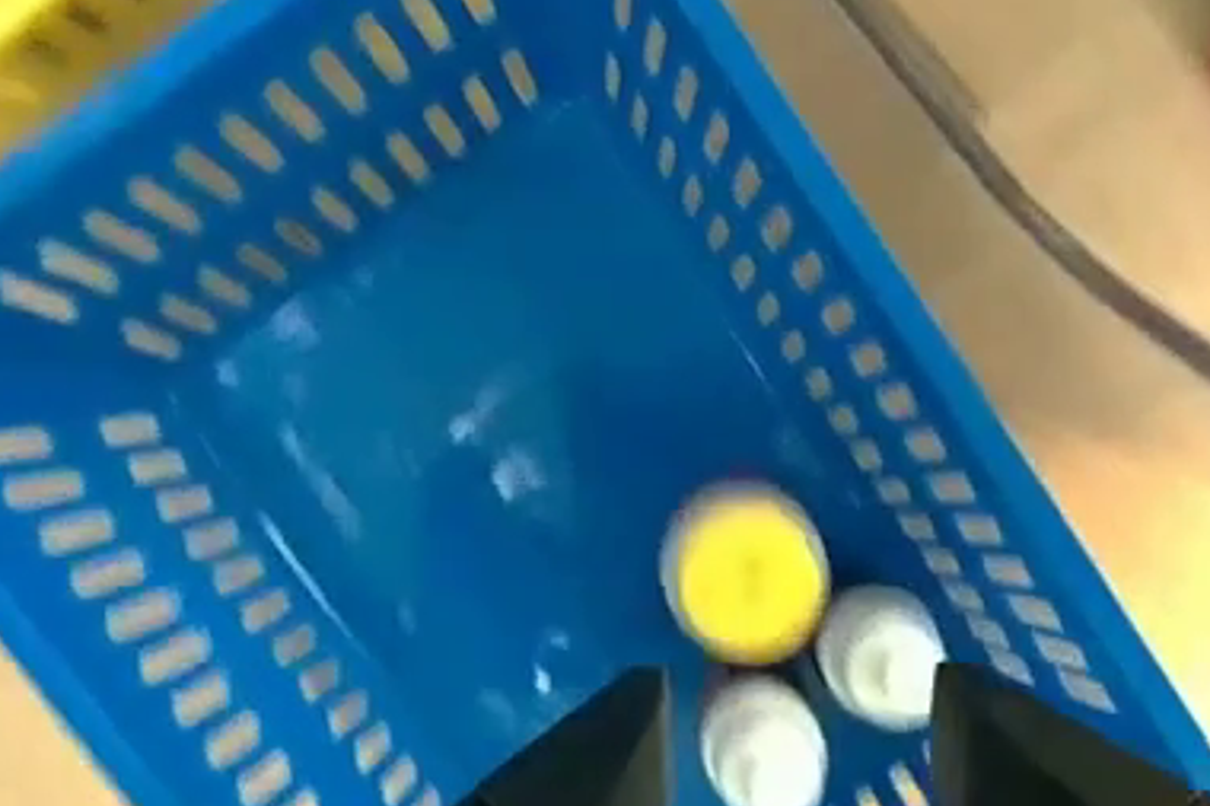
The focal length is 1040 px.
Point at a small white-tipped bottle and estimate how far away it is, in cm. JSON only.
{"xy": [880, 654], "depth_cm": 14.3}
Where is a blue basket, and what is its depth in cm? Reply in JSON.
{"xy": [294, 387], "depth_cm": 17.4}
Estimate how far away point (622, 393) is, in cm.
17.5
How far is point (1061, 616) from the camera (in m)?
0.135
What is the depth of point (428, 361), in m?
0.174
